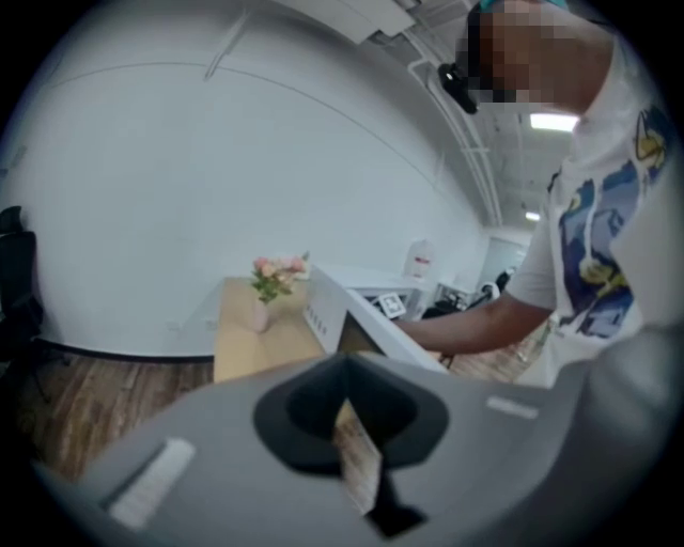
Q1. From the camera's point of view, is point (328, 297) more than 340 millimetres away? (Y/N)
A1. Y

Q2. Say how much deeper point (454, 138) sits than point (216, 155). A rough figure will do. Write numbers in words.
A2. one thousand three hundred sixteen millimetres

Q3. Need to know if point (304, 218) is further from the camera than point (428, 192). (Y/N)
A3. N

